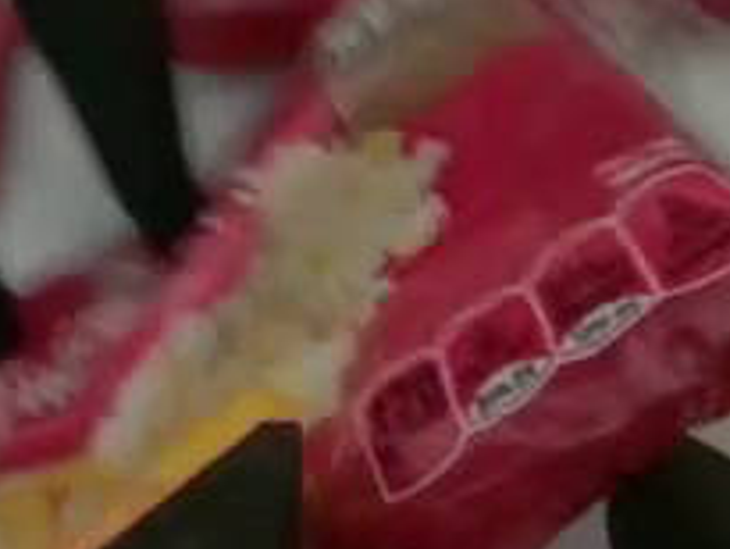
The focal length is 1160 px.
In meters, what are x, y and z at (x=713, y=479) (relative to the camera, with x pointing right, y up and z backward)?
(0.027, -0.016, -0.090)

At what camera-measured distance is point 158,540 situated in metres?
0.077

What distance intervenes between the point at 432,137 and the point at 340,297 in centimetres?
2.1

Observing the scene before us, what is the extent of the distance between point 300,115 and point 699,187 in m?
0.060

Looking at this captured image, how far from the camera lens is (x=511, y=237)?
0.361ft

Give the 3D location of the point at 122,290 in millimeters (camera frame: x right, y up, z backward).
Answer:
(-33, -2, -156)

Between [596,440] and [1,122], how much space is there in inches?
5.38

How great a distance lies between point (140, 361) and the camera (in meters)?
0.142

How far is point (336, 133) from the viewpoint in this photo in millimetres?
138

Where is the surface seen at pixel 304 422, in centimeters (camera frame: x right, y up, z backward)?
(-0.6, -1.5, -11.4)

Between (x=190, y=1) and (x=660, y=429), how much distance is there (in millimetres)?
110

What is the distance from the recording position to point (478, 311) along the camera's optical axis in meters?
0.107

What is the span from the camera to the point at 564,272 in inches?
4.07

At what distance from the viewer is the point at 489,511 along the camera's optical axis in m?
0.100

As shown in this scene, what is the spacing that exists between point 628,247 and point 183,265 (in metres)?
0.068

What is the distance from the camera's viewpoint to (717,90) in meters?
0.145

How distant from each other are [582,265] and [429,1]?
51 mm

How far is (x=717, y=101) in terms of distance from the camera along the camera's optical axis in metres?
0.145
